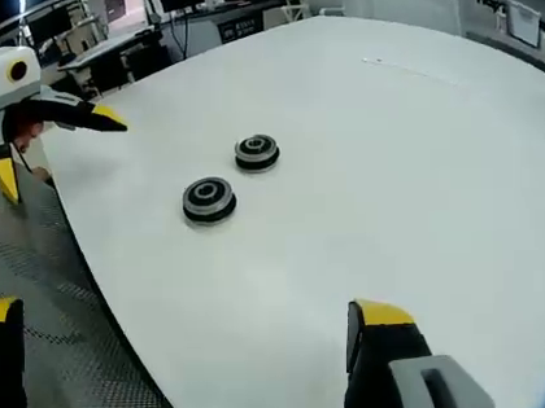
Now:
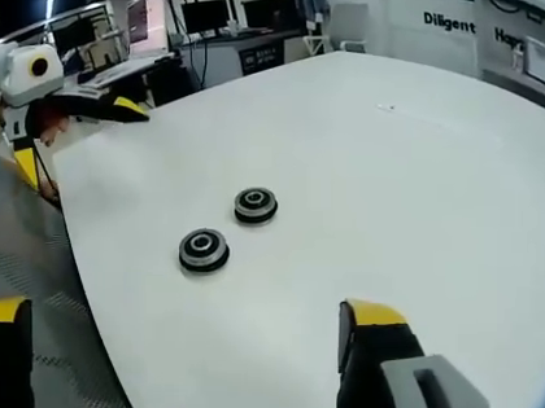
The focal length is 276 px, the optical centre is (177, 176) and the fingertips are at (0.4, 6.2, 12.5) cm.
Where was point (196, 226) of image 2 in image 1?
[199, 176]
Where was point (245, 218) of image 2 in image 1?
[247, 164]
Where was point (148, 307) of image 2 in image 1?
[154, 264]
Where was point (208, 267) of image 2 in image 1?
[214, 215]
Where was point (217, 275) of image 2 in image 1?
[224, 224]
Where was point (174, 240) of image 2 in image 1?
[176, 192]
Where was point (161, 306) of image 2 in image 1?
[168, 262]
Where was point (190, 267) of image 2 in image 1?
[194, 217]
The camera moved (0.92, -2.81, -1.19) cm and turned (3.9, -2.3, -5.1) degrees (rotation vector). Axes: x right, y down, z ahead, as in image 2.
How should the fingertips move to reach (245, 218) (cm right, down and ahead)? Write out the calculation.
Match in image 1: (247, 164)
Lens distortion: small
With the camera's turn undone = (247, 164) rotated by (-3.9, 2.3, 5.1) degrees = (259, 190)
Parallax in y = 190 - 218 = -28 px
Pixels from centre = 190 - 176 = 14 px
Depth = (focal length * move down - pixels from centre * move ahead) / parallax = (276 * (-2.81) - 14 * (-1.19)) / (-28) = (-775.56 - (-16.66)) / (-28) = -758.9 / (-28) = 27.1 cm
Right of the camera ~ 6.9 cm
Down from the camera ~ 4.3 cm
Offset = (right, down, depth) - fingertips = (6.9, 4.3, 27.1) - (0.4, 6.2, 12.5) = (6.5, -1.9, 14.6) cm
Between the fingers? no
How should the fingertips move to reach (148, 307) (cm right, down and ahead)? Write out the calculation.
Match in image 1: (154, 264)
Lens distortion: too large to triangulate
Estimated depth ~ 21.1 cm
Right of the camera ~ -2.4 cm
Down from the camera ~ 11.0 cm
Offset = (right, down, depth) - fingertips = (-2.4, 11.0, 21.1) - (0.4, 6.2, 12.5) = (-2.8, 4.8, 8.6) cm
Between the fingers? no
